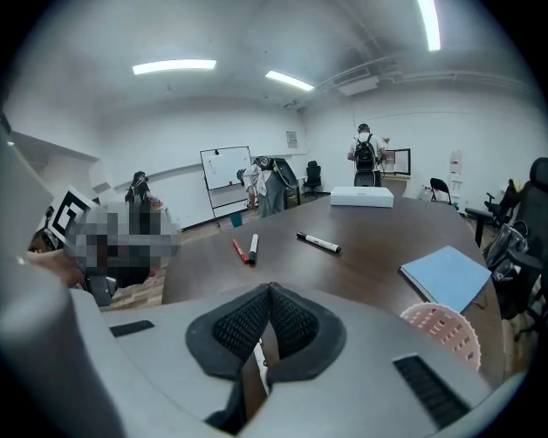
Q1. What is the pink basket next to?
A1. The pink basket is next to the blue folder, near the right edge of the table.

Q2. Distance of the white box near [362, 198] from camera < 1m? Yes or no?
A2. yes

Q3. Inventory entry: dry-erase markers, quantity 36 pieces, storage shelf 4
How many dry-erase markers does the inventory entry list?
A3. 36 pieces

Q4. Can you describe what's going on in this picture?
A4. A gripper reaches over a dark brown table in a white-walled room, with markers, a white box, a blue folder and a pink basket on or beside the table. In the background, a person wearing a backpack stands near the wall, and there is a whiteboard on a stand. Long ceiling lights brighten the room, and there are black office chairs on the right.

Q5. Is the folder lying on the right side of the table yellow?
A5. No, it's blue.

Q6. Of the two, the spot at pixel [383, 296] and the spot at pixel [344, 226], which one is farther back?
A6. the spot at pixel [344, 226]

